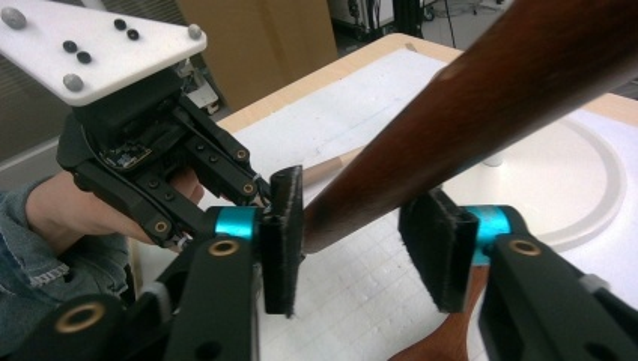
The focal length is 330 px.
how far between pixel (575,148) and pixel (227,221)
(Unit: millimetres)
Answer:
361 millimetres
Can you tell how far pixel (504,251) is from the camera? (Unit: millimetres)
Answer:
64 millimetres
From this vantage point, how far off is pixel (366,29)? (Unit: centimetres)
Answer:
203.4 centimetres
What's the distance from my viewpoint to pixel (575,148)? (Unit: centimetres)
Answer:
31.4 centimetres
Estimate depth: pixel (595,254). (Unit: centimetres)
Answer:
25.1 centimetres
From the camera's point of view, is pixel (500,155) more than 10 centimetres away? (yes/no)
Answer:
yes
